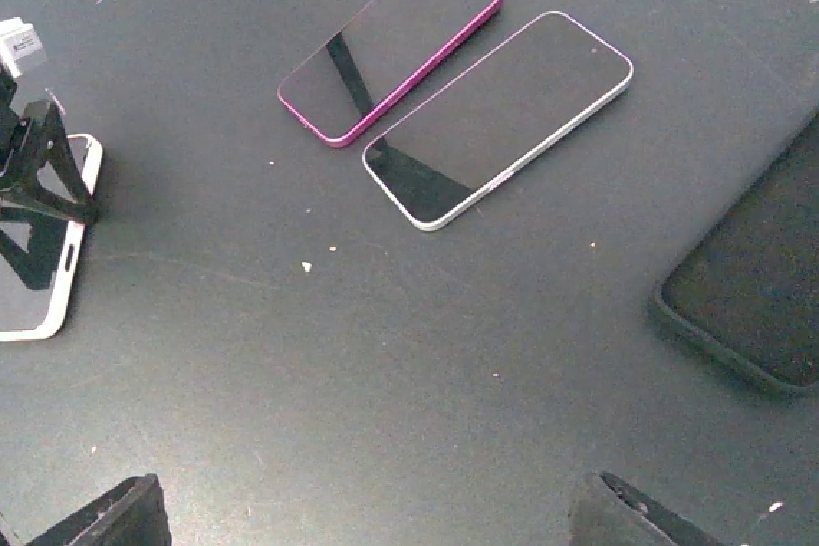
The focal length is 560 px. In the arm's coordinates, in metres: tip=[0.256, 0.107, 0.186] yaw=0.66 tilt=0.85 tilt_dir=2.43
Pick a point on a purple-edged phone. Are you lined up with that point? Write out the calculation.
Purple-edged phone: pixel (434, 6)
Where the gripper would land if lowered vertically: (457, 522)
Gap right in the image ≈ 0.008 m (measured in the arm's xy plane; from this camera angle, the point appears left of the landing spot)
Gap up in the image ≈ 0.306 m
Image right, in the arm's axes = (cos(yaw), sin(yaw)) = (cos(0.66), sin(0.66)) = (0.790, 0.613)
Image up, in the arm's axes = (-sin(yaw), cos(yaw)) = (-0.613, 0.790)
Move = gap right * image right + gap up * image up = 0.008 * (0.790, 0.613) + 0.306 * (-0.613, 0.790) = (-0.181, 0.247) m
New position = tip + move = (0.256, 0.107) + (-0.181, 0.247) = (0.075, 0.354) m
Distance to move = sqrt((-0.181)^2 + 0.247^2) = 0.306 m
Lined up (within 0.02 m)? 0.306 >= 0.02, so no
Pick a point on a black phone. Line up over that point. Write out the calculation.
Black phone: pixel (740, 293)
Where the gripper would land if lowered vertically: (457, 522)
Gap right in the image ≈ 0.135 m
Gap up in the image ≈ 0.095 m
Image right, in the arm's axes = (cos(yaw), sin(yaw)) = (cos(0.66), sin(0.66)) = (0.790, 0.613)
Image up, in the arm's axes = (-sin(yaw), cos(yaw)) = (-0.613, 0.790)
Move = gap right * image right + gap up * image up = 0.135 * (0.790, 0.613) + 0.095 * (-0.613, 0.790) = (0.048, 0.158) m
New position = tip + move = (0.256, 0.107) + (0.048, 0.158) = (0.304, 0.265) m
Distance to move = sqrt(0.048^2 + 0.158^2) = 0.165 m
Already lined up (within 0.02 m)? 0.165 >= 0.02, so no
